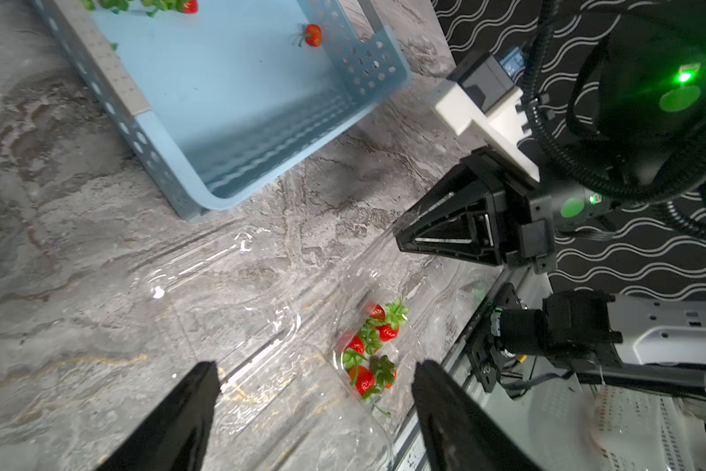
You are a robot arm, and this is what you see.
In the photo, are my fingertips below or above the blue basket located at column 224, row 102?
below

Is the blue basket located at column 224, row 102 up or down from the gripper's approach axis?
up

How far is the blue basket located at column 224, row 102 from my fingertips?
259 millimetres

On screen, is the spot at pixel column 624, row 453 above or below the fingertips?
below

